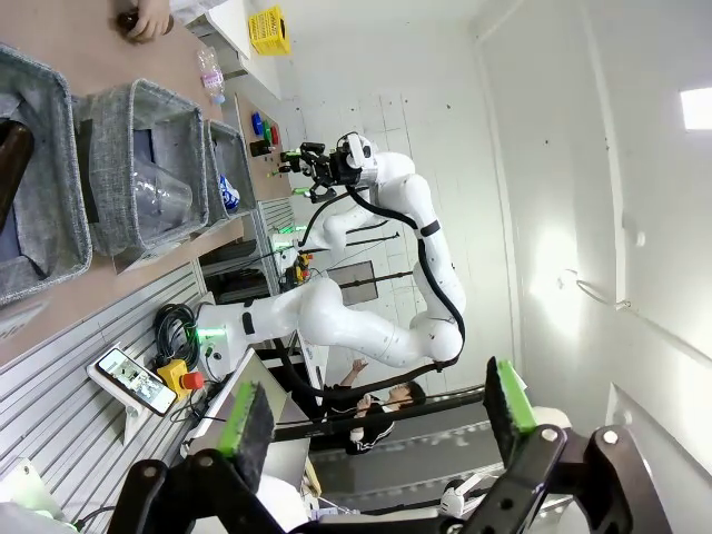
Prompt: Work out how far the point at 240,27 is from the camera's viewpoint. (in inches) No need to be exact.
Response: about 62 in

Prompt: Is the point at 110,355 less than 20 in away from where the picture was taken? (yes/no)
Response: no

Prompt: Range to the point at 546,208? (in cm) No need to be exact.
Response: about 296 cm

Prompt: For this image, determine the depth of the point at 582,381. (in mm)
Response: about 2771 mm

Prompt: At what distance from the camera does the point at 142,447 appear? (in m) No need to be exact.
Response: about 0.65 m

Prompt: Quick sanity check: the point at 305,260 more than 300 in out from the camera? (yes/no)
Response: no

